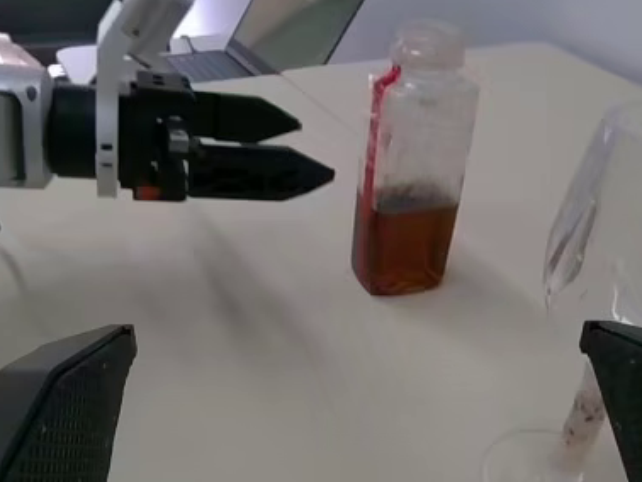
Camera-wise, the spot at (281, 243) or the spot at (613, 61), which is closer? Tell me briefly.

Pretty sure it's the spot at (281, 243).

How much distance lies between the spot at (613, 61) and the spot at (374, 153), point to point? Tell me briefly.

Roughly 541 mm in a straight line.

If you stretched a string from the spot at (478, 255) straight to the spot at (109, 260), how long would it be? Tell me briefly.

That's roughly 240 mm.

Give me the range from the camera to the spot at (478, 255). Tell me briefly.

The depth is 448 mm.

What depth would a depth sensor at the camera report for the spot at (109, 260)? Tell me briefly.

The camera is 419 mm from the spot at (109, 260).

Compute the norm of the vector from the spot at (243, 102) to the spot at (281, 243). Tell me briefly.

It comes to 109 mm.

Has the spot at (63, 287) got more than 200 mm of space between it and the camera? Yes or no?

yes

